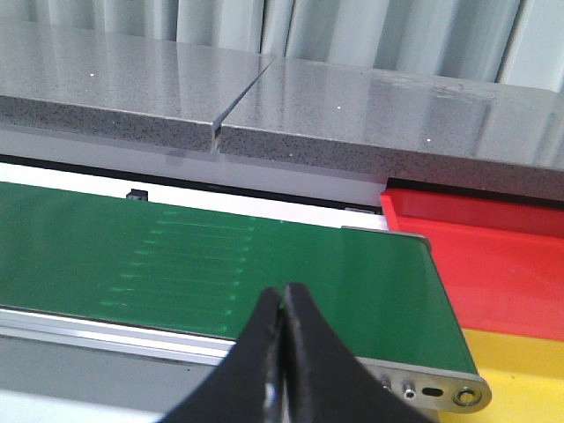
Is the yellow plastic tray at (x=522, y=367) less than 0.2 meters from the gripper's fingertips?
=> no
